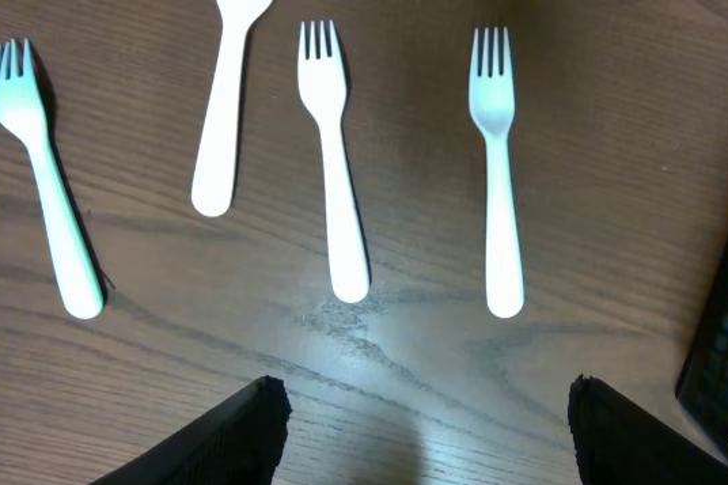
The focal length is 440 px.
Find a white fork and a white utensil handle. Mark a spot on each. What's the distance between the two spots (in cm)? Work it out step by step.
White fork: at (492, 86), depth ≈ 24.4 cm
White utensil handle: at (504, 272), depth ≈ 26.1 cm
Gap across the image ≈ 10.4 cm
Depth gap = 26.1 − 24.4 = 1.7 cm
Straight-line distance = √(gap across the image² + depth gap²) = √(10.4² + 1.7²) = 10.5 cm
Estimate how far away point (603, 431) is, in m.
0.08
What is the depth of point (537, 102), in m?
0.25
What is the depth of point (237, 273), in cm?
26.1
